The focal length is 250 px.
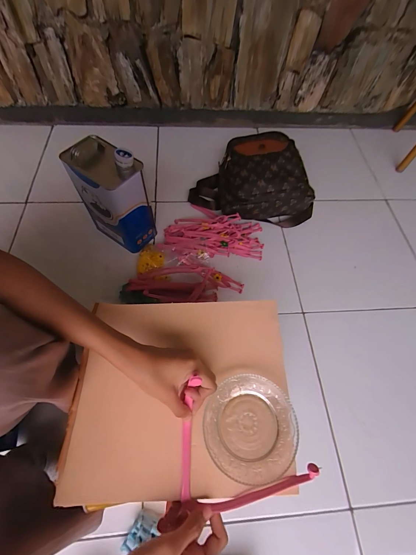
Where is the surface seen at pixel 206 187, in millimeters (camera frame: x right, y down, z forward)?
(-4, -289, 798)

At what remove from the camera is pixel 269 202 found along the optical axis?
2.247 ft

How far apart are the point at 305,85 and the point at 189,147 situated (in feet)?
1.486

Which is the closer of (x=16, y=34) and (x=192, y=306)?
(x=192, y=306)

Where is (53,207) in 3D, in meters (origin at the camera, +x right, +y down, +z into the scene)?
(-0.476, -0.215, 0.766)

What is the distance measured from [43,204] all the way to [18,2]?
1.668 feet

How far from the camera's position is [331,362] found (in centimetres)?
61.9

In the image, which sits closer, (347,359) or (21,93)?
(347,359)

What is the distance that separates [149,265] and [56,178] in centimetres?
74.9

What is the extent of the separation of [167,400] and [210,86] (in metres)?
0.981

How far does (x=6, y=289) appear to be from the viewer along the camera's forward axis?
0.257 metres

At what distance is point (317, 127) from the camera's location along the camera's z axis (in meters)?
0.980

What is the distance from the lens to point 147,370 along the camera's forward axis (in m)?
0.283

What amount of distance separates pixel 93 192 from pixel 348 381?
0.740 m

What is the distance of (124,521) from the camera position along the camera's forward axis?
1.493 ft

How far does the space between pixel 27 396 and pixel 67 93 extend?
100.4cm

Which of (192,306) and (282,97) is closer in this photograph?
(192,306)

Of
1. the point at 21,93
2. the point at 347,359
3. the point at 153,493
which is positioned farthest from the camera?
the point at 21,93

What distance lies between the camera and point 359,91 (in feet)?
2.894

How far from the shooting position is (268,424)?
1.051ft

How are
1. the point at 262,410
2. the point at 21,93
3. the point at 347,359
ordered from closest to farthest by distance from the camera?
the point at 262,410, the point at 347,359, the point at 21,93

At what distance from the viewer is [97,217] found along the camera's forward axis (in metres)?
0.660

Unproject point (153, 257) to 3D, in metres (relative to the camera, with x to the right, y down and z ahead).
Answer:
(-0.151, -0.054, 0.685)
